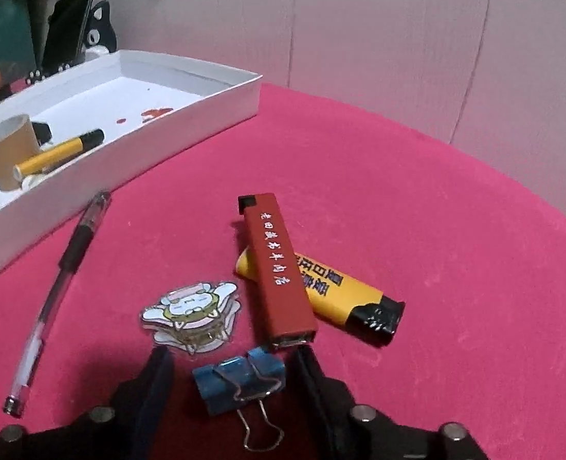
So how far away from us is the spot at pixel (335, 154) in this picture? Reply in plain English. Depth: 243 millimetres.
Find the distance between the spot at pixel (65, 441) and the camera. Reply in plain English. The camera is 50 millimetres from the spot at pixel (65, 441).
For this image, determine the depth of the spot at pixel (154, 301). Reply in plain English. 137 millimetres or so.
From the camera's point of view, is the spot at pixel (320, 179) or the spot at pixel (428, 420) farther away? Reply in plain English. Farther: the spot at pixel (320, 179)
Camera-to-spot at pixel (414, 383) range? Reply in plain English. 119 millimetres, roughly.
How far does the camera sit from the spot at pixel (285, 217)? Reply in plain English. Approximately 186 millimetres.
